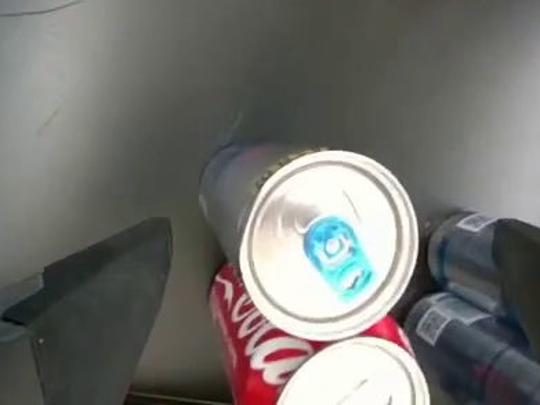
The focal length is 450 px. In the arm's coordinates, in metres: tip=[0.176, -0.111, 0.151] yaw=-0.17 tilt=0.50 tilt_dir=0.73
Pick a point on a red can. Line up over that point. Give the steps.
Red can: at (307, 353)
Going straight down, the gripper lands at: (317, 233)
Gap right in the picture ≈ 0.002 m
Gap up in the picture ≈ -0.038 m
Picture right, in the arm's axes = (cos(yaw), sin(yaw)) = (cos(-0.17), sin(-0.17)) = (0.986, -0.169)
Picture up, in the arm's axes = (-sin(yaw), cos(yaw)) = (0.169, 0.986)
Move = gap right · picture right + gap up · picture up = 0.002 · (0.986, -0.169) + (-0.038) · (0.169, 0.986) = (-0.004, -0.038) m
Goal = tip + move = (0.176, -0.111) + (-0.004, -0.038) = (0.172, -0.149) m
Distance to move = √((-0.004)² + (-0.038)²) = 0.038 m
Lined up before the move (within 0.02 m)? 0.038 ≥ 0.02, so no
